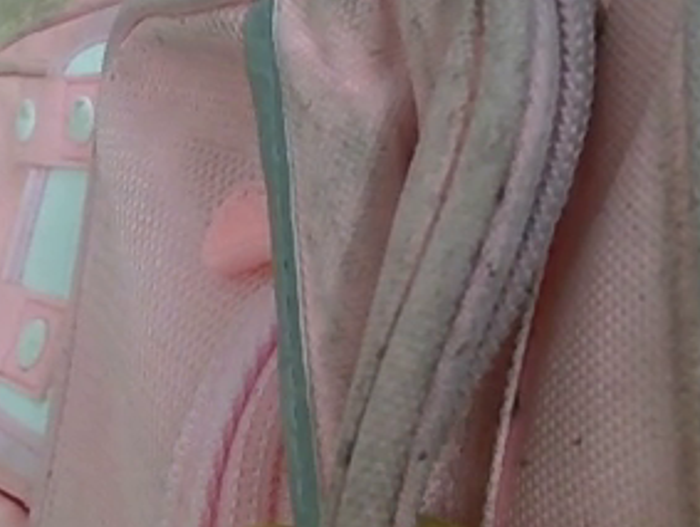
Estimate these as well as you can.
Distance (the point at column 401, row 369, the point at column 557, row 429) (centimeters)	2.1
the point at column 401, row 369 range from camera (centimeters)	8.0
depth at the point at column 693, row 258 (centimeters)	8.3
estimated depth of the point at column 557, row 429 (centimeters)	9.3
